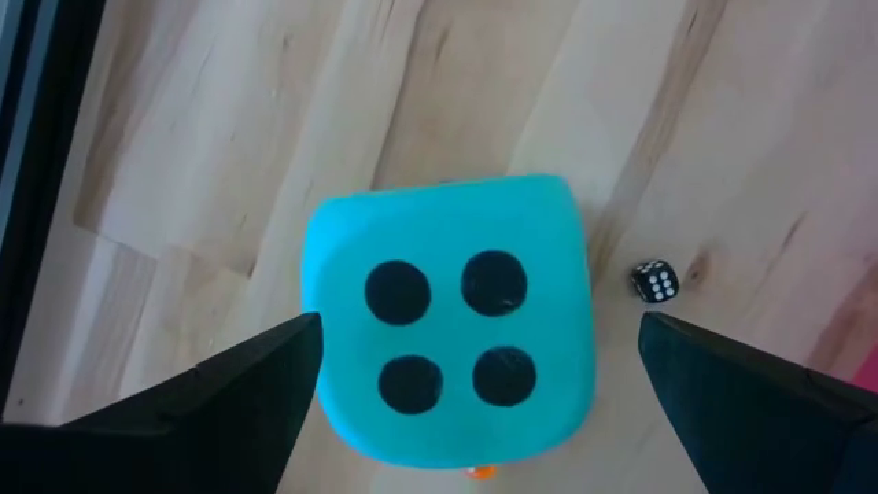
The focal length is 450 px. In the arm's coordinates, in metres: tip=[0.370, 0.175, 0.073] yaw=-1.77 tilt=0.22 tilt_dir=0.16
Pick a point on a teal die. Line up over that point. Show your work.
Teal die: pixel (453, 330)
Going straight down, the gripper lands at: (483, 321)
Gap right in the picture ≈ -0.009 m
Gap up in the picture ≈ -0.002 m
Picture right, in the arm's axes = (cos(yaw), sin(yaw)) = (cos(-1.77), sin(-1.77)) = (-0.198, -0.980)
Picture up, in the arm's axes = (-sin(yaw), cos(yaw)) = (0.980, -0.198)
Move = gap right × picture right + gap up × picture up = -0.009 × (-0.198, -0.980) + (-0.002) × (0.980, -0.198) = (0.000, 0.009) m
New position = tip + move = (0.370, 0.175) + (0.000, 0.009) = (0.370, 0.184) m
Length of the move = √(0.000² + 0.009²) = 0.009 m
Lined up already (within 0.02 m)? 0.009 < 0.02, so yes
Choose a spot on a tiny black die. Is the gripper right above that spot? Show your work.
Tiny black die: pixel (655, 283)
Going straight down, the gripper lands at: (483, 321)
Gap right in the picture ≈ 0.068 m
Gap up in the picture ≈ -0.003 m
Picture right, in the arm's axes = (cos(yaw), sin(yaw)) = (cos(-1.77), sin(-1.77)) = (-0.198, -0.980)
Picture up, in the arm's axes = (-sin(yaw), cos(yaw)) = (0.980, -0.198)
Move = gap right × picture right + gap up × picture up = 0.068 × (-0.198, -0.980) + (-0.003) × (0.980, -0.198) = (-0.016, -0.066) m
New position = tip + move = (0.370, 0.175) + (-0.016, -0.066) = (0.354, 0.109) m
Length of the move = √((-0.016)² + (-0.066)²) = 0.068 m
Lined up (within 0.02 m)? 0.068 ≥ 0.02, so no
